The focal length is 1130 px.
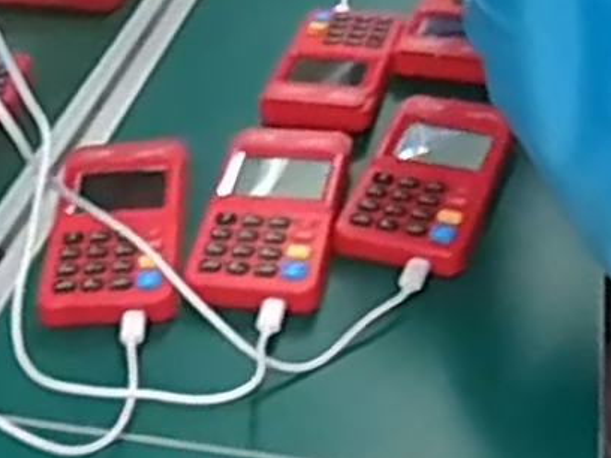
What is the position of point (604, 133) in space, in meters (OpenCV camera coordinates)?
(0.121, -0.039, 0.472)

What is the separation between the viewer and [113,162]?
0.648 metres

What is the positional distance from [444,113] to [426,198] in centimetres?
8.7

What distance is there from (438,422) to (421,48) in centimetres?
29.2

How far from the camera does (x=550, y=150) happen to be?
49.8 centimetres

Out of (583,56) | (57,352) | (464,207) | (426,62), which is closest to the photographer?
(583,56)

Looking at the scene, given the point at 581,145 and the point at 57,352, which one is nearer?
the point at 581,145

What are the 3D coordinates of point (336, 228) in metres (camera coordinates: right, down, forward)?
(0.016, 0.000, 0.599)

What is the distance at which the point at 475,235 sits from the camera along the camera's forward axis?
0.596 m

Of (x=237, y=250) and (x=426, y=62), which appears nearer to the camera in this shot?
(x=237, y=250)

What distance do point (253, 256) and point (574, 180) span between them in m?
0.168

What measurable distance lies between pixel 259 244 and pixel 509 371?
5.47 inches

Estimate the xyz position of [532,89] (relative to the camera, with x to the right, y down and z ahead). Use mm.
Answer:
(98, -61, 499)

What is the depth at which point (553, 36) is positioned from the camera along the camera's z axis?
0.488 metres

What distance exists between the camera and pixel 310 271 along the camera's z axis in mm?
568

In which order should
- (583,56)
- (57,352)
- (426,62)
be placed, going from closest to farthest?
1. (583,56)
2. (57,352)
3. (426,62)

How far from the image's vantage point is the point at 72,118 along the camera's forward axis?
750mm

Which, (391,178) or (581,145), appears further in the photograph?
(391,178)

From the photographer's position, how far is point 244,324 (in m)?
0.552

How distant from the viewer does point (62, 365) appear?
0.536 m

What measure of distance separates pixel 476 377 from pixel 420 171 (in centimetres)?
12.6

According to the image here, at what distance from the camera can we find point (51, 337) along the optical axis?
55.5 centimetres

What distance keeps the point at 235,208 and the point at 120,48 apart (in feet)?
0.814
